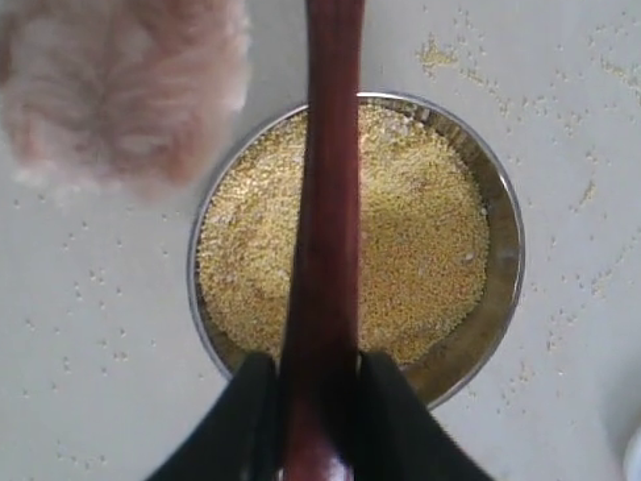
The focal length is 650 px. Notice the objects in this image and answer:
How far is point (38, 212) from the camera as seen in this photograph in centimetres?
28.7

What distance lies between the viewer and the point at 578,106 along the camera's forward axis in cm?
33.8

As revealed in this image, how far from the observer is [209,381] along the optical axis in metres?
0.317

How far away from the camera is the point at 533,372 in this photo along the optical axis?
35.8 centimetres

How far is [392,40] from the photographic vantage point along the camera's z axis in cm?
30.9

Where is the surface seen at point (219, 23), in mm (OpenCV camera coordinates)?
(-19, -41, 122)

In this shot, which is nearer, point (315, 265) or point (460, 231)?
point (315, 265)

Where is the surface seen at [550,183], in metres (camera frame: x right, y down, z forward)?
(0.121, -0.030, 0.342)

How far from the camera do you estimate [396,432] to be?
8.8 cm

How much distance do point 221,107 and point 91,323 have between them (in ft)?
0.677

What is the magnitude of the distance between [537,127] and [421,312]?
0.120 m

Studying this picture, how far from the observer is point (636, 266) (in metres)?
0.362

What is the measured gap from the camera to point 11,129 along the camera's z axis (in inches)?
4.45

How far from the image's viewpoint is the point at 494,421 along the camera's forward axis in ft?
1.171

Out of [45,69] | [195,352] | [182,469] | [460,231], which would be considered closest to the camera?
[182,469]

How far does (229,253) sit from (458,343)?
109 mm

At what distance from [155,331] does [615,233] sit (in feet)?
0.810

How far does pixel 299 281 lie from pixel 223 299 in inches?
6.18

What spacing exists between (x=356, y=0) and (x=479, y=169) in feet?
0.575

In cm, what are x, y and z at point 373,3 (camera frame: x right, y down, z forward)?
(2.5, -11.2, 30.5)

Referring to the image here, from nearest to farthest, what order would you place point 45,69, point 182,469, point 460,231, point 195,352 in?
point 182,469 → point 45,69 → point 460,231 → point 195,352

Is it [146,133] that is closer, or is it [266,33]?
[146,133]

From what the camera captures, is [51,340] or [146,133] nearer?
[146,133]
